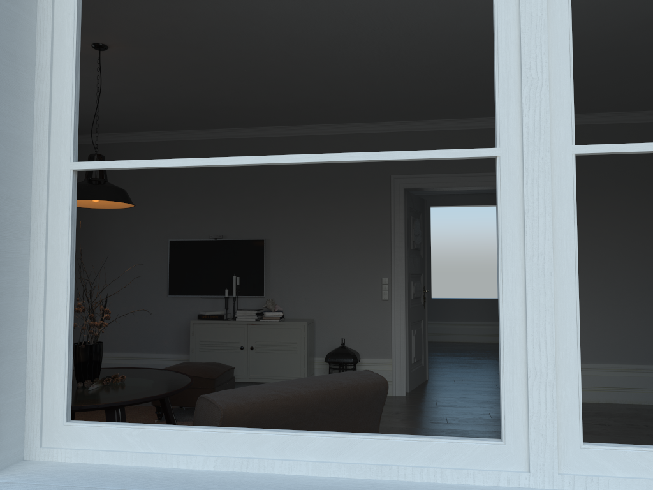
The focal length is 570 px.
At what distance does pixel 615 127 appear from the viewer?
215 inches

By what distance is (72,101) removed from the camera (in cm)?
135

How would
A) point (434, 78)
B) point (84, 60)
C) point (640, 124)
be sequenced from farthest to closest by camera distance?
point (640, 124) → point (434, 78) → point (84, 60)

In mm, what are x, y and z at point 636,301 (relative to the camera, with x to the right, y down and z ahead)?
(2924, 566, 5329)

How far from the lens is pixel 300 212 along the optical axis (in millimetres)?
5881

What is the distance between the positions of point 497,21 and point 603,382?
4.99 metres

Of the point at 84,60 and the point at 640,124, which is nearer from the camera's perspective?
the point at 84,60

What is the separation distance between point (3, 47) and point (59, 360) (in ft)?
2.34

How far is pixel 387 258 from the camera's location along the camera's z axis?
571 cm

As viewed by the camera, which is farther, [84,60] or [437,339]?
[437,339]

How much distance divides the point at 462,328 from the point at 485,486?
363 inches

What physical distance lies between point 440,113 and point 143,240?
3.39 meters

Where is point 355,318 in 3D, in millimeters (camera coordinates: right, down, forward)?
(294, 783, 5728)

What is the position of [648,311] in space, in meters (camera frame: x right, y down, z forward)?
(3.03, 0.66, 5.31)

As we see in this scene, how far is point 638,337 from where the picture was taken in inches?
209

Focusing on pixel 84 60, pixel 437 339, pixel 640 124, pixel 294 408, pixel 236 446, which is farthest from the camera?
pixel 437 339

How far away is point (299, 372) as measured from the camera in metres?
5.26

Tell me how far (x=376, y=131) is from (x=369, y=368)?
240 cm

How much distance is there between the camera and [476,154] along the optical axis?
119cm

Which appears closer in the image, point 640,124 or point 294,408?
point 294,408

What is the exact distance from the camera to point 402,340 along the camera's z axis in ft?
18.5

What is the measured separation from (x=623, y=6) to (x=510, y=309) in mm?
2887

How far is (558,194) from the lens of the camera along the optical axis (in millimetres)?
1161
